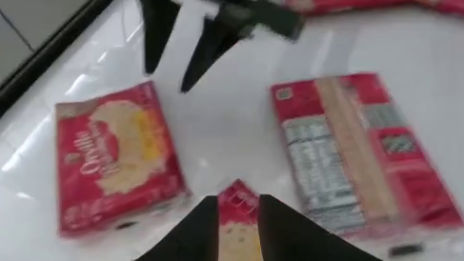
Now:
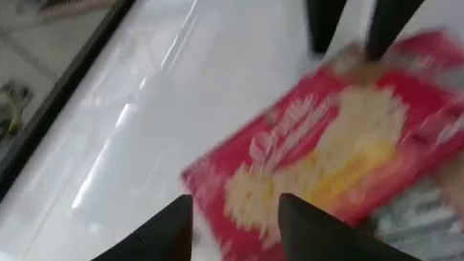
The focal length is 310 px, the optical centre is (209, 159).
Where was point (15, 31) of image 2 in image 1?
out of view
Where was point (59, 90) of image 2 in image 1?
[49, 48]
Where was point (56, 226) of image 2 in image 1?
[40, 171]
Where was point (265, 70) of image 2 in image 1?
[244, 75]
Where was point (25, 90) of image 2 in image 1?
out of view
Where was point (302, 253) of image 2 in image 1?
on the gripper
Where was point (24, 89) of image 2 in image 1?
out of view
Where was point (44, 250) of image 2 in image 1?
[27, 191]
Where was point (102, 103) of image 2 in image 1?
[92, 70]
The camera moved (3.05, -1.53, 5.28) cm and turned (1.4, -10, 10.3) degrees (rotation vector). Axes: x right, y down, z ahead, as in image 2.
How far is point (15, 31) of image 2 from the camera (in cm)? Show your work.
In image 1: out of view, so can't triangulate
Depth ≈ 375.3 cm
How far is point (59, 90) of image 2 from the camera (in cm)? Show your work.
In image 1: (49, 48)
Lens distortion: small
Corrected for the turn = (49, 48) rotated by (-1.4, 10, -10.3) degrees = (98, 87)
Parallax in x = 98 − 59 = 39 px
Pixels from centre = 98 − 209 = -111 px
Depth = (focal length × move right − pixels from centre × move ahead) ÷ parallax = (310 × 3.05 − (-111) × 5.28) ÷ 39 = (945.5 − (-586.08)) ÷ 39 = 1531.58 ÷ 39 = 39.3 cm
